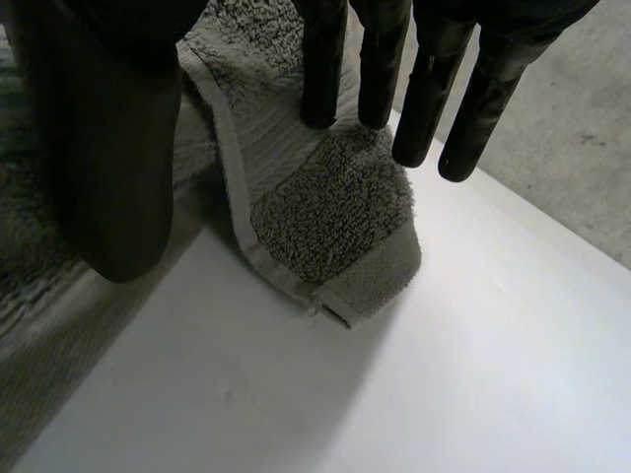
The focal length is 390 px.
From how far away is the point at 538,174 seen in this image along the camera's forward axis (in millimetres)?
540

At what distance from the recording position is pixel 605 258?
501 millimetres

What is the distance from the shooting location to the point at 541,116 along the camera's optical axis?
20.37 inches

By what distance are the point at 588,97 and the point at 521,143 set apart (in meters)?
0.091

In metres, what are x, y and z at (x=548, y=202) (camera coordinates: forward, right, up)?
(0.543, 0.333, 0.043)

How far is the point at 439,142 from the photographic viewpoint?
0.571 m

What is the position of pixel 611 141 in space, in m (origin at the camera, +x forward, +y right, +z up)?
(0.492, 0.383, 0.118)

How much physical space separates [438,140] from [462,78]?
0.296ft

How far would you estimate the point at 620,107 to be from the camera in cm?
47.7

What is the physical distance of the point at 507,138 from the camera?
544 mm

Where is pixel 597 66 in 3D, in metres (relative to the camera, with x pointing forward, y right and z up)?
(0.475, 0.353, 0.206)

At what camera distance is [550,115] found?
0.512 metres

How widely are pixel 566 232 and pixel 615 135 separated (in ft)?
0.438

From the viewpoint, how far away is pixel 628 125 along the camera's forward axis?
0.479m

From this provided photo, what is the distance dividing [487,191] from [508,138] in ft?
0.390

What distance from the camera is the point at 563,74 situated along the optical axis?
0.493m
